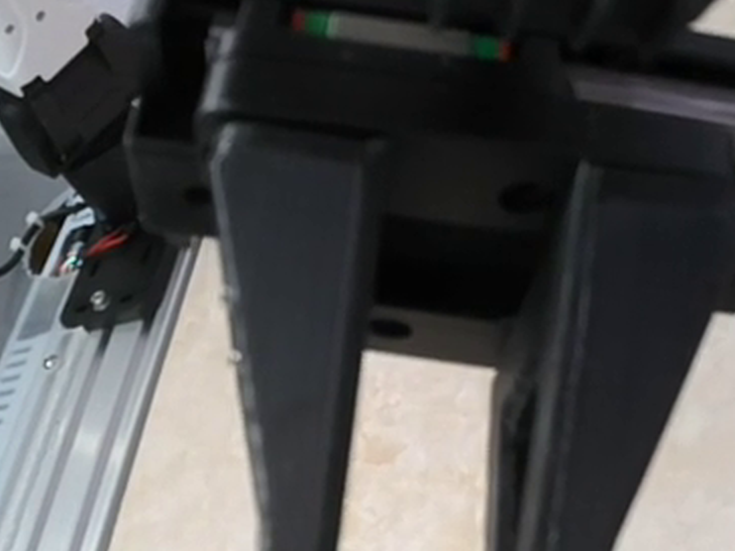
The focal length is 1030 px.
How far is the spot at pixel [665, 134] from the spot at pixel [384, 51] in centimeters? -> 3.7 centimetres
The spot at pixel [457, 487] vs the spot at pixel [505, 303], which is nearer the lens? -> The spot at pixel [505, 303]
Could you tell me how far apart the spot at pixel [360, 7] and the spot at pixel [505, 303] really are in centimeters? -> 5.2 centimetres
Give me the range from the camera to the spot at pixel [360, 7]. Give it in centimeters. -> 13.3 centimetres
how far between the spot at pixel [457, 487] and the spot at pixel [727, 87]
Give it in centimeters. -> 30.4 centimetres
